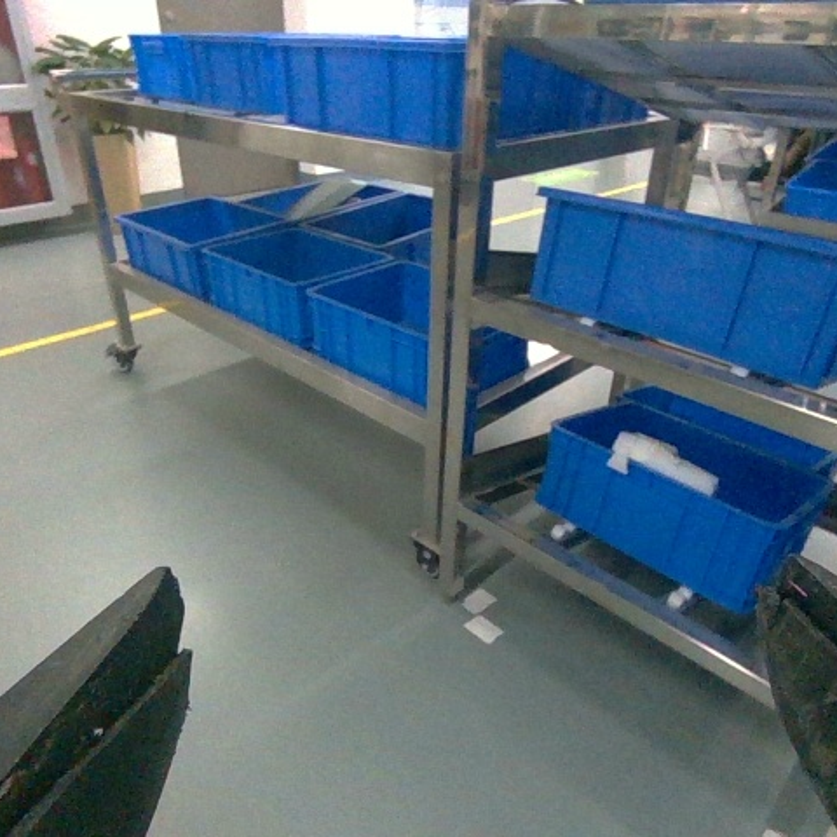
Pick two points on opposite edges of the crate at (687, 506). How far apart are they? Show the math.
True size ≈ 43.0 cm
Edges: (549, 451), (795, 550)
Size in the image = √((795 - 549)² + (550 - 451)²) = 265 px
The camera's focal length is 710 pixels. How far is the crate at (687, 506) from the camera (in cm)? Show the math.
Distance = focal length · true size / size in the image = 710 · 43.0 / 265 = 115.2 cm
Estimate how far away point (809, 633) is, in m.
0.089
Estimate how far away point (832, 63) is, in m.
0.793
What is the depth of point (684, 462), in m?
1.159
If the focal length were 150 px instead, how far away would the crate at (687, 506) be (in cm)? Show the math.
Distance = focal length · true size / size in the image = 150 · 43.0 / 265 = 24.3 cm
